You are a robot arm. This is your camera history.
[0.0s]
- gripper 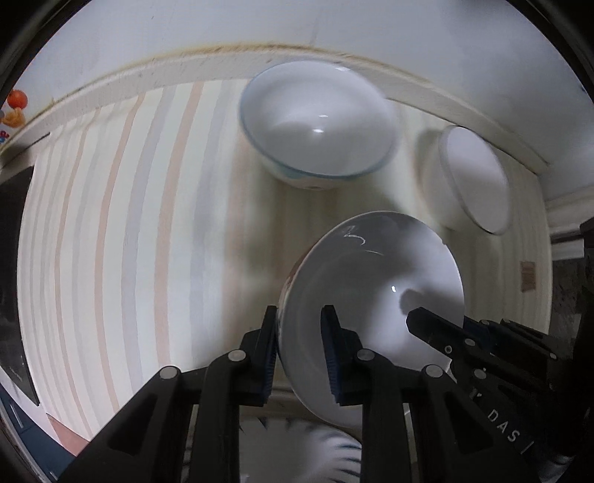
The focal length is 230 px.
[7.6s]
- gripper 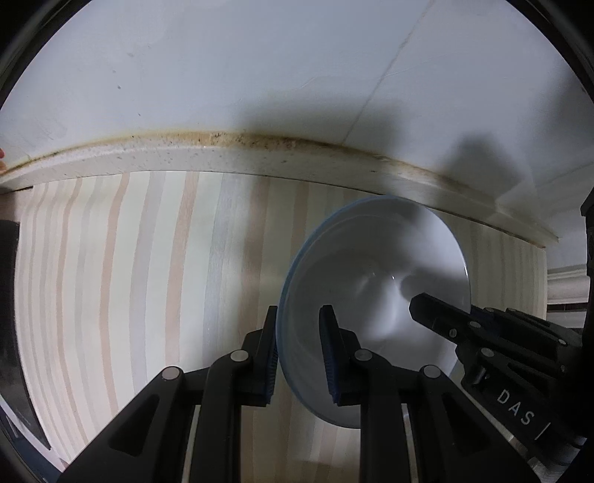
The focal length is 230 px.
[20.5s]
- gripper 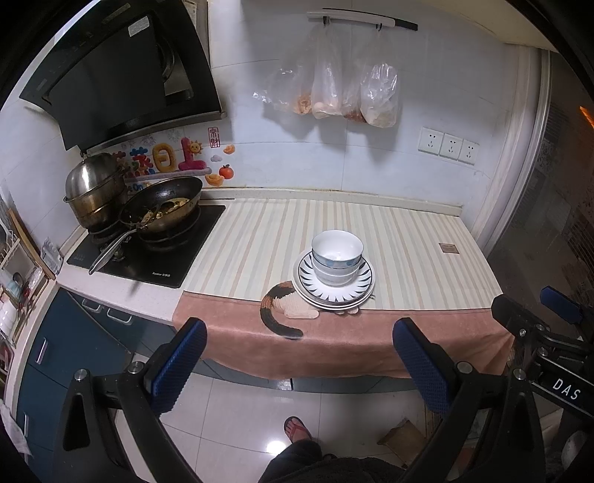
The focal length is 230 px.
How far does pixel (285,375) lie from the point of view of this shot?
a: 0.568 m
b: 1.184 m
a
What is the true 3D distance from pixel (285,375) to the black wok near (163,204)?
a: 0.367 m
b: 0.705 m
b
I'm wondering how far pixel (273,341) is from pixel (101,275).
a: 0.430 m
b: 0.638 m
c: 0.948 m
b
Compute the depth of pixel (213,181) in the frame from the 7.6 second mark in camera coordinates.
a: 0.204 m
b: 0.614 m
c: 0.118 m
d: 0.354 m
a
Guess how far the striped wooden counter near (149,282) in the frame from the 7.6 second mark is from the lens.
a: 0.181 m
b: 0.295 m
a
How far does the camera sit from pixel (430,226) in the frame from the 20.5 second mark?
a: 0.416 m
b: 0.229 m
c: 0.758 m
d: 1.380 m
c
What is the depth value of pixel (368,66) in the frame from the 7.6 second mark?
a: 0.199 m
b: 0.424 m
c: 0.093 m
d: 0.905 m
c
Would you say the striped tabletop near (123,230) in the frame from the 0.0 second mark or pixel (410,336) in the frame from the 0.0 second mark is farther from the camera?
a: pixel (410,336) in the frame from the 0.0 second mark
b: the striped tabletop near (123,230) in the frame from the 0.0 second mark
b
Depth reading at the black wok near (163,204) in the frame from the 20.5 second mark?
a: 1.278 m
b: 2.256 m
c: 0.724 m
c
